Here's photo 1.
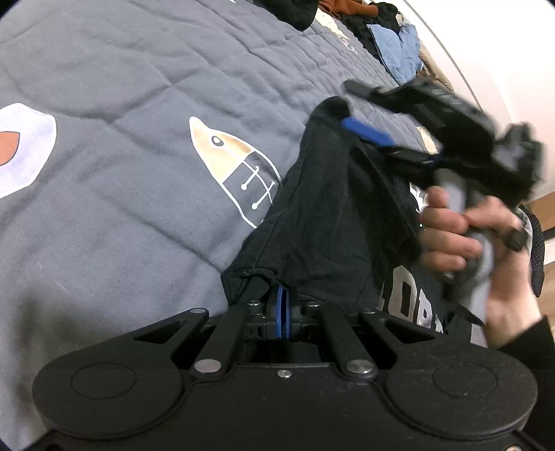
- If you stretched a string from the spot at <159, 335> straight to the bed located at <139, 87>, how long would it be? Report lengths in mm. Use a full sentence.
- distance from the spot at <159, 335> to the bed located at <139, 87> is roughly 152 mm
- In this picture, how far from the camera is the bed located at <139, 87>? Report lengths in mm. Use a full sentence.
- The distance between the lens and the bed located at <139, 87> is 133 mm.
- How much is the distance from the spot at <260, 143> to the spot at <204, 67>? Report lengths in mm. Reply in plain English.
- Straight-line distance, the spot at <260, 143> to the spot at <204, 67>: 84 mm.
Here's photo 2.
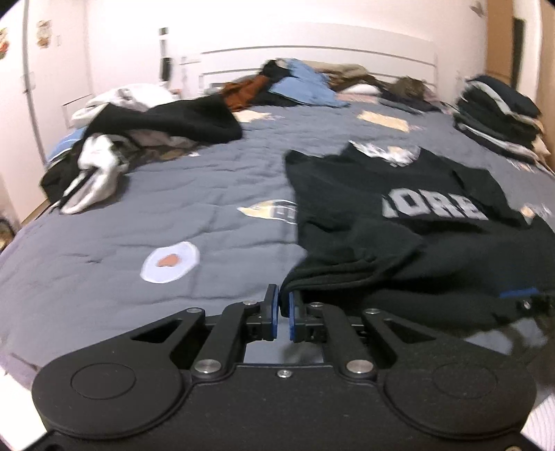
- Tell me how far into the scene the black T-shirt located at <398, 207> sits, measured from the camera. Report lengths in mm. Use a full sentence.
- The black T-shirt located at <398, 207> appears at a camera distance of 364 mm.
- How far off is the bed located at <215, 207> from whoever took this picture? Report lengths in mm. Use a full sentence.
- From where the picture was taken, the bed located at <215, 207> is about 364 mm away.
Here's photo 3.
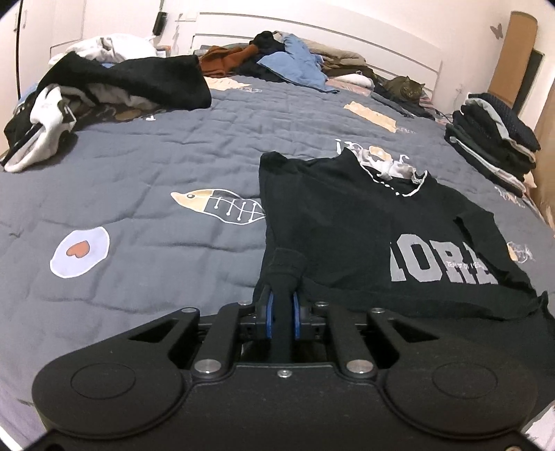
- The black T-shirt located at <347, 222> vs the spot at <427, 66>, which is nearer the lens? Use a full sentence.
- Depth-wise, of the black T-shirt located at <347, 222> and the spot at <427, 66>, the nearer is the black T-shirt located at <347, 222>.
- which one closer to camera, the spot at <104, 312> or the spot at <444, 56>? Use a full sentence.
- Between the spot at <444, 56> and the spot at <104, 312>, the nearer to the camera turns out to be the spot at <104, 312>.
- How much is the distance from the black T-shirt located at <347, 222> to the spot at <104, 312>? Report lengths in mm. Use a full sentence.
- Measured in 3D, the distance from the black T-shirt located at <347, 222> to the spot at <104, 312> is 260 mm.
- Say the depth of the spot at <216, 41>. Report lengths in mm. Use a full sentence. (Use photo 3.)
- The camera is separated from the spot at <216, 41> by 1332 mm.
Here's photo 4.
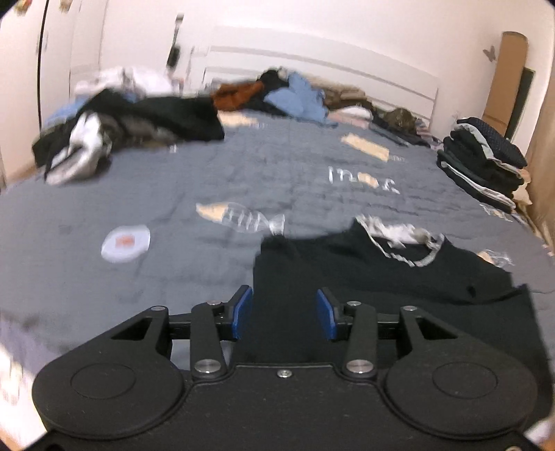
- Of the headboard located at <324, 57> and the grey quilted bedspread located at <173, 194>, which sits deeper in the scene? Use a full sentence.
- When the headboard located at <324, 57> and the grey quilted bedspread located at <173, 194> are compared by camera distance, the farther is the headboard.
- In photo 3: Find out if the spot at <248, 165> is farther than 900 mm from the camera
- no
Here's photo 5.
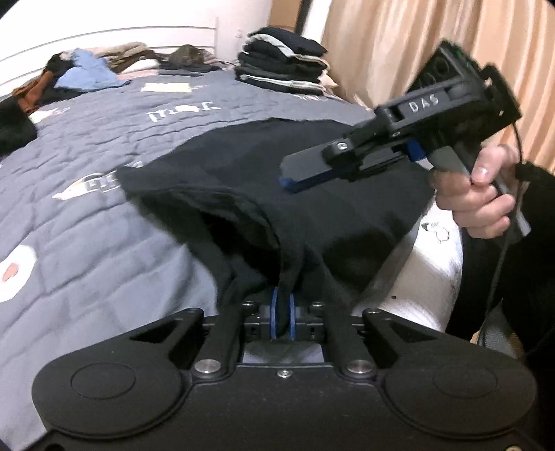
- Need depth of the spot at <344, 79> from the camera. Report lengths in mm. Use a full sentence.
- Looking through the camera, the spot at <344, 79> is about 1671 mm away.
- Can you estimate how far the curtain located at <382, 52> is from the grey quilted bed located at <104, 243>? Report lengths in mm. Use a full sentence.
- The grey quilted bed located at <104, 243> and the curtain located at <382, 52> sit about 1860 mm from each other.
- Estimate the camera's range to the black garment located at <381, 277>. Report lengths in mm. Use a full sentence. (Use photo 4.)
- The camera sees the black garment located at <381, 277> at a depth of 332 mm.
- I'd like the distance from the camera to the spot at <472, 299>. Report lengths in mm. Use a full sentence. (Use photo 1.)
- The distance between the lens and the spot at <472, 299> is 150 mm.
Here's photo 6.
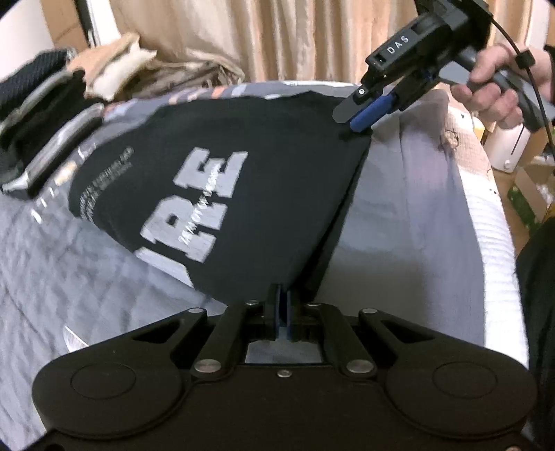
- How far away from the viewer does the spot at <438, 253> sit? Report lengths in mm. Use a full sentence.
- The distance between the lens and the spot at <438, 253> is 192 mm.
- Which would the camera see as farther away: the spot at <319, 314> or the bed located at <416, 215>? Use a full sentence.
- Between the spot at <319, 314> and the bed located at <416, 215>, the greater distance from the camera belongs to the bed located at <416, 215>.
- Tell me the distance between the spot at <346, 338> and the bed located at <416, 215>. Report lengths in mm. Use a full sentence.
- Taking depth into account, the spot at <346, 338> and the bed located at <416, 215> are 181 mm apart.
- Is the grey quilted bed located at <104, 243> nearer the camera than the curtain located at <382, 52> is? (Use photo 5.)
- yes
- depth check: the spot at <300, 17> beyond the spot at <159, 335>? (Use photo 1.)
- yes
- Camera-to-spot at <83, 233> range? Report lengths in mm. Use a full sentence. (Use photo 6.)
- The estimated depth of the spot at <83, 233> from the camera is 256 mm.
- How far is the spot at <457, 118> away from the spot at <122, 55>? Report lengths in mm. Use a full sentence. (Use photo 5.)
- The distance separating the spot at <457, 118> and the spot at <122, 55> is roughly 1632 mm.
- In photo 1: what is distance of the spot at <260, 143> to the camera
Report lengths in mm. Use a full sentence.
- The photo places the spot at <260, 143> at a depth of 186 mm.
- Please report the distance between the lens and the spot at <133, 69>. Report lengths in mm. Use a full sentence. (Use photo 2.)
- The spot at <133, 69> sits 1525 mm from the camera.
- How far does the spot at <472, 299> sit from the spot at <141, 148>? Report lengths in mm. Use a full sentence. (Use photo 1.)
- Measured point to point, the spot at <141, 148> and the spot at <472, 299> are 242 mm apart.
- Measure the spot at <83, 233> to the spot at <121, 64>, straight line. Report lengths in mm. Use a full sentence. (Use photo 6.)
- The straight-line distance between the spot at <83, 233> and the spot at <121, 64> is 1104 mm.
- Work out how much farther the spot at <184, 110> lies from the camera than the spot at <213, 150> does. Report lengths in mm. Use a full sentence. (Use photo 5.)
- The depth gap between the spot at <213, 150> and the farther spot at <184, 110> is 226 mm.
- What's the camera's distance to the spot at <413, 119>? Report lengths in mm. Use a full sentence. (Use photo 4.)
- The spot at <413, 119> lies at roughly 1302 mm from the camera.
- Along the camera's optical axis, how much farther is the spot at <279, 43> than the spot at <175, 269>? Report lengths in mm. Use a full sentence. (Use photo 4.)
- The depth of the spot at <279, 43> exceeds that of the spot at <175, 269> by 1178 mm.
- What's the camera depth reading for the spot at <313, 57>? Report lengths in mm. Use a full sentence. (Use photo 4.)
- The spot at <313, 57> sits 1499 mm from the camera.
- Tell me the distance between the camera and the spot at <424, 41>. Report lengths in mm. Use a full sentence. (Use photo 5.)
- The spot at <424, 41> lies at roughly 1120 mm from the camera.
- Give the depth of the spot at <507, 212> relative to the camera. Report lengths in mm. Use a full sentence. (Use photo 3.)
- The spot at <507, 212> is at a depth of 496 mm.
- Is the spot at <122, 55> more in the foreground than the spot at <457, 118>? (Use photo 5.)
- no
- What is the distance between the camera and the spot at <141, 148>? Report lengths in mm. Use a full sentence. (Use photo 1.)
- The distance from the camera to the spot at <141, 148> is 125 mm.
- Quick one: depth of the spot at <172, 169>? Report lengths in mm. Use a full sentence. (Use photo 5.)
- The distance between the lens and the spot at <172, 169> is 267 mm.
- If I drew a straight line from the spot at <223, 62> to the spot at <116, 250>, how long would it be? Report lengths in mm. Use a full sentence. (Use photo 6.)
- The 3D distance between the spot at <223, 62> and the spot at <116, 250> comes to 1059 mm.
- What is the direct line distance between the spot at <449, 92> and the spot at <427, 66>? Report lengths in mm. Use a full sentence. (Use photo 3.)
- The real-world distance between the spot at <449, 92> and the spot at <427, 66> is approximately 309 mm.
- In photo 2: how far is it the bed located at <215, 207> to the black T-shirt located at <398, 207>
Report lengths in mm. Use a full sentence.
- In the real scene, the bed located at <215, 207> and the black T-shirt located at <398, 207> are separated by 271 mm, point to point.
